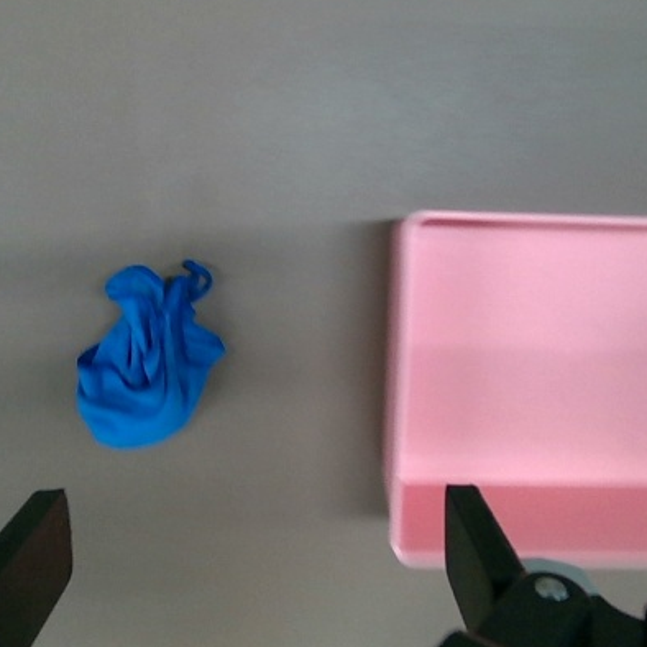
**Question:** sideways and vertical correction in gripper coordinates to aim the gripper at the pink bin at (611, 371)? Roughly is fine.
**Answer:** Right: 267 mm, then down: 66 mm

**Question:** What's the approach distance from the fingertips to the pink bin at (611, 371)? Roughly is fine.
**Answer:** 341 mm

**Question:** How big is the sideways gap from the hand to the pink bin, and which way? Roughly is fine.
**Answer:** Right: 267 mm

